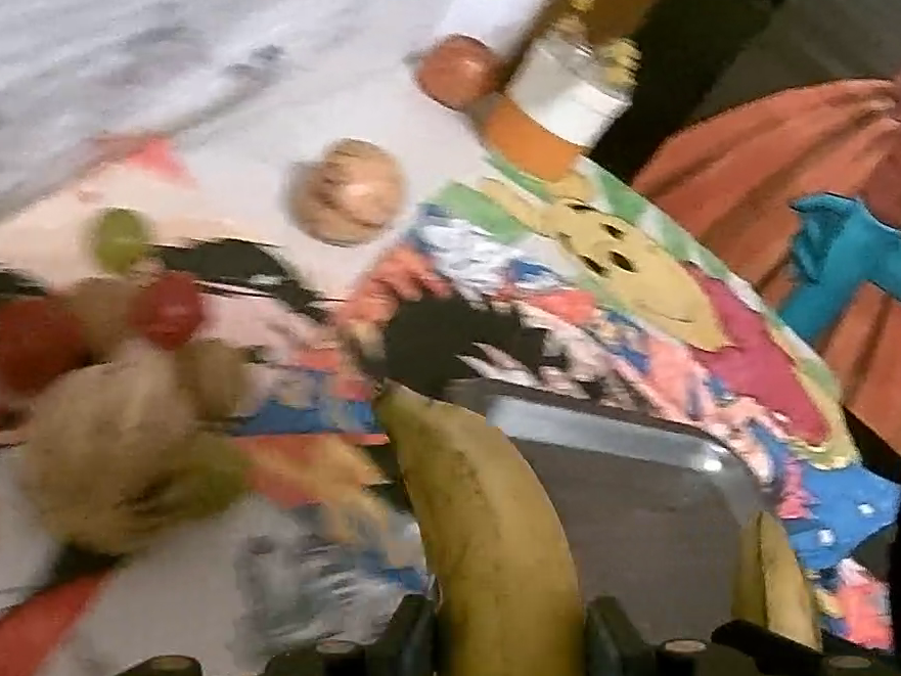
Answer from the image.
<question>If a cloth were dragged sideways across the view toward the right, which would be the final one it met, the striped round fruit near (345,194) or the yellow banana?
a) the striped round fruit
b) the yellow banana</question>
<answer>b)</answer>
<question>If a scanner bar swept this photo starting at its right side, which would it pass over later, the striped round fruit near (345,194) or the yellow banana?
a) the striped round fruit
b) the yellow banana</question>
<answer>a)</answer>
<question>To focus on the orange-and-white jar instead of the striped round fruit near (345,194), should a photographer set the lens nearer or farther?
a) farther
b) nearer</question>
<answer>a)</answer>
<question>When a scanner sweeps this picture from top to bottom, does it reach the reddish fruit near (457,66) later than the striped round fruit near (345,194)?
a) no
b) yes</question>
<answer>a)</answer>
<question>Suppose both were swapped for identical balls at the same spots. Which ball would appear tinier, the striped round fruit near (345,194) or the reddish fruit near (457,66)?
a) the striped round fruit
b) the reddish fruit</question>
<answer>b)</answer>
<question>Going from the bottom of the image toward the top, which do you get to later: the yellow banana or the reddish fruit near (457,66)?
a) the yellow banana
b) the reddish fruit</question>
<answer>b)</answer>
